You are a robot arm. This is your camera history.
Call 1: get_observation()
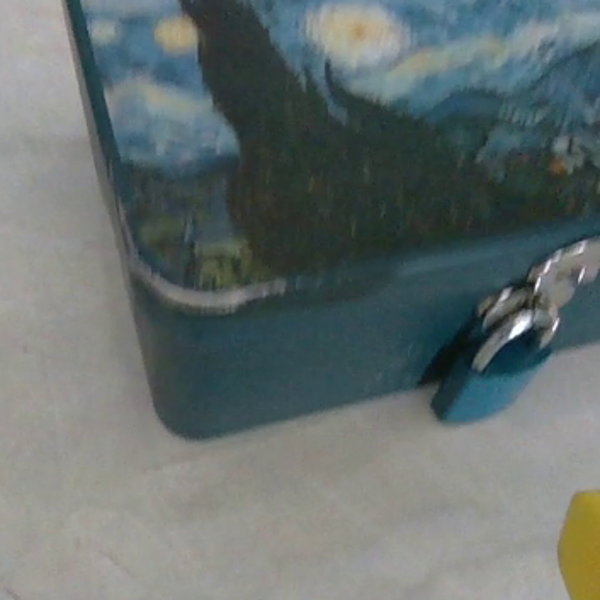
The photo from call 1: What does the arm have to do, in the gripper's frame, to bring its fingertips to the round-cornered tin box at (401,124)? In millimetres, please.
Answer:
Right: 36 millimetres, up: 41 millimetres, forward: 67 millimetres
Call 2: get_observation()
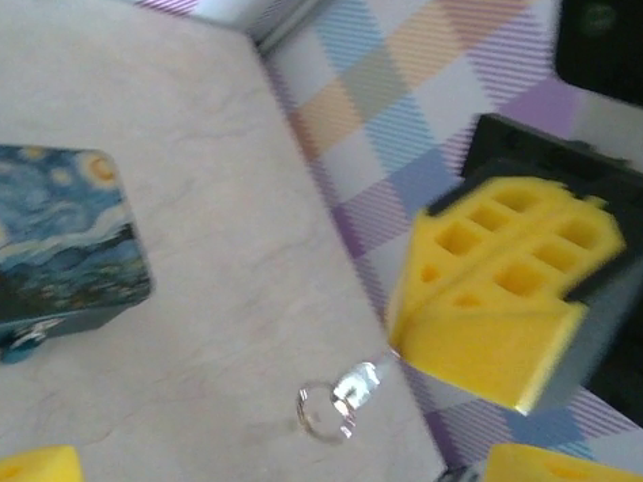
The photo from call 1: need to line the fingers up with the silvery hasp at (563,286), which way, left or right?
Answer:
Right
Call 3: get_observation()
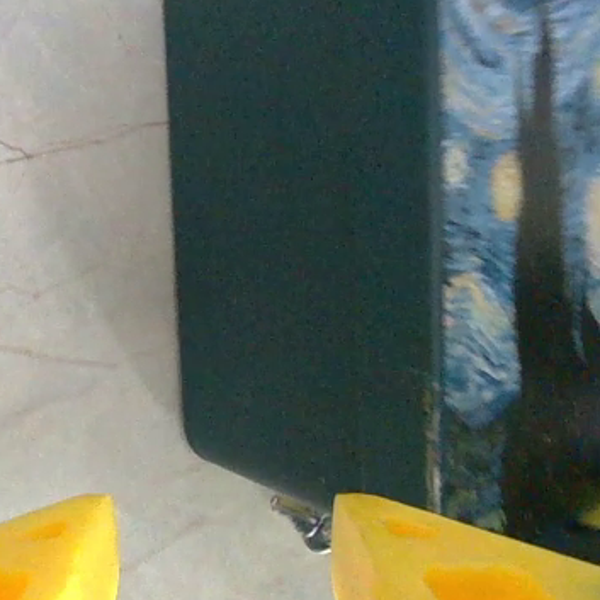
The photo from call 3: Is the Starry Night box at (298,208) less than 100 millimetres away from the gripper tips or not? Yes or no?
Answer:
Yes
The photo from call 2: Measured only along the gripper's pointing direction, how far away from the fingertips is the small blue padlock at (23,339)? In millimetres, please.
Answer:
240 millimetres
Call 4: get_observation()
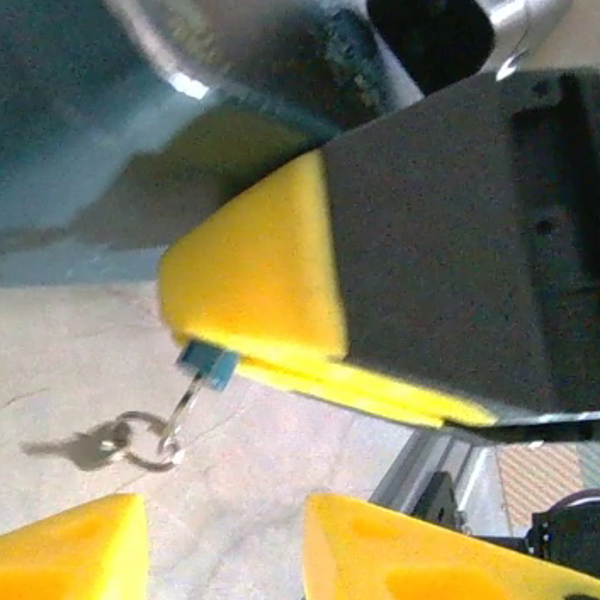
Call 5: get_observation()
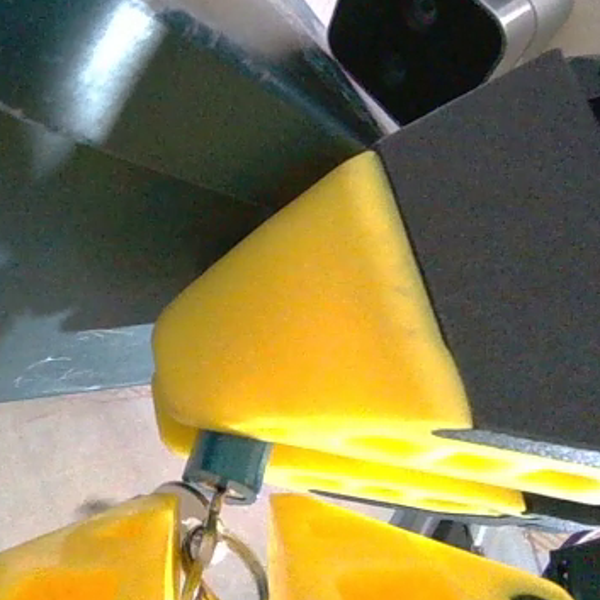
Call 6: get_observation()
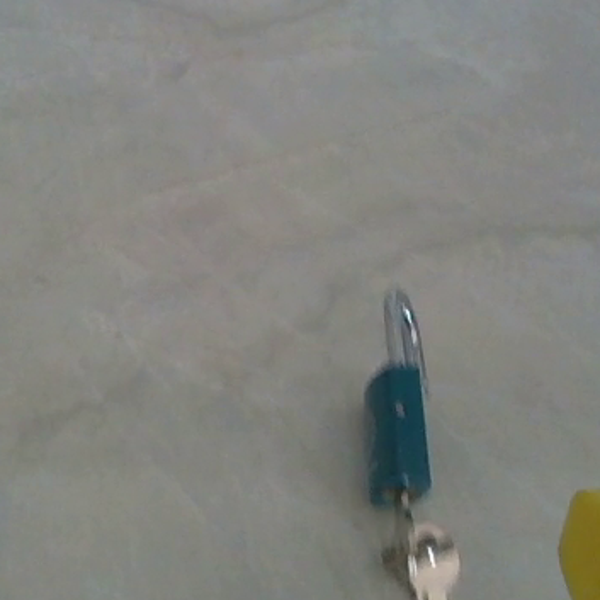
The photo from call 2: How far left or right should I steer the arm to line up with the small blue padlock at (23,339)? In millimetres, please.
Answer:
Left: 175 millimetres
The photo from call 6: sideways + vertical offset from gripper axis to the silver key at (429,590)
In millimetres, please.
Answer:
Right: 43 millimetres, down: 48 millimetres
